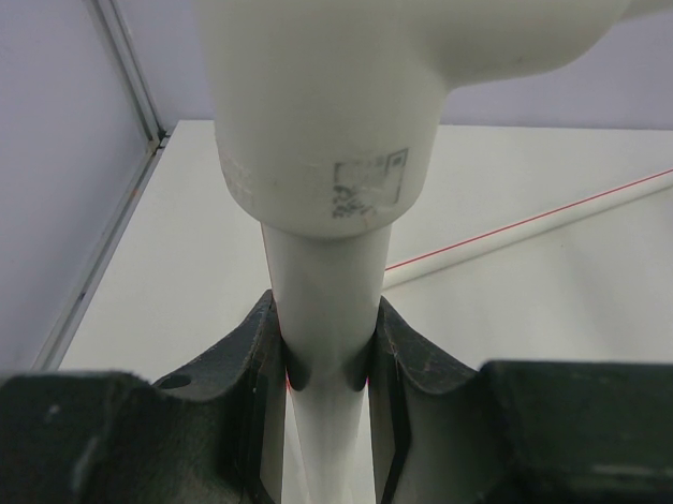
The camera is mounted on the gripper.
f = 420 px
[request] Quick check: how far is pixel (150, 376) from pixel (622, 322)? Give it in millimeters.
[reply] My estimate is 485 mm.
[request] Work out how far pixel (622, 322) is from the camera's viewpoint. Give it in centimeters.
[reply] Estimated at 43.7 cm.
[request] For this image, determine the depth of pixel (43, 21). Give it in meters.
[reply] Roughly 0.474 m from the viewpoint.
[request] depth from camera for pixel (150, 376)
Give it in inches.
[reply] It's about 16.1 in away.
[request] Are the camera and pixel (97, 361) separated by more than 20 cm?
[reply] yes
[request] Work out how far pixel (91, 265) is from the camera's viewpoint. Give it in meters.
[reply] Depth: 0.556 m.
